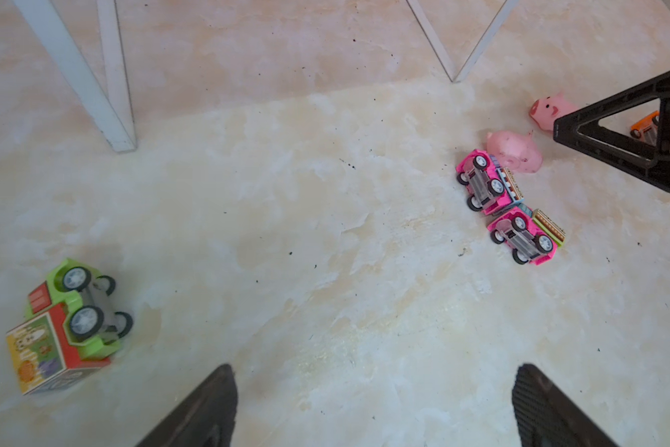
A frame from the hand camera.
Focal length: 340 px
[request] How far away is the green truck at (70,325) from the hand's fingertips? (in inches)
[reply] 6.2 inches
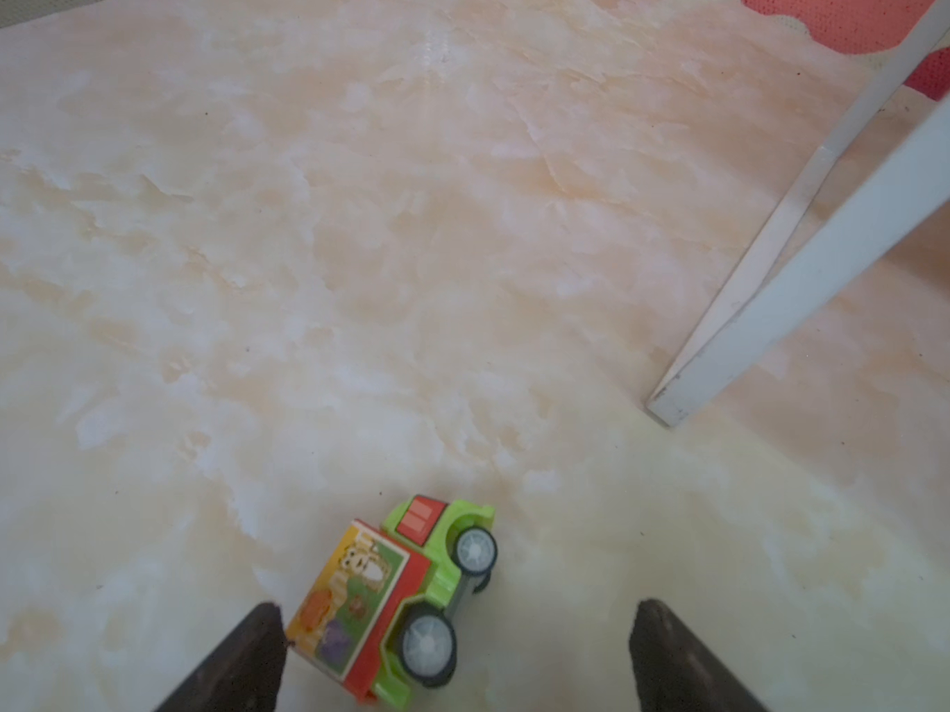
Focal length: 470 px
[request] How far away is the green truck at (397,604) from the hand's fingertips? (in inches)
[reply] 0.8 inches
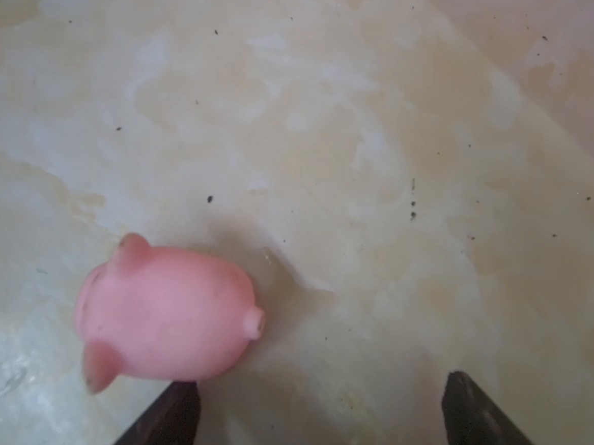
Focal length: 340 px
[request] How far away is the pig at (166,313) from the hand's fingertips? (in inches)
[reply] 1.9 inches
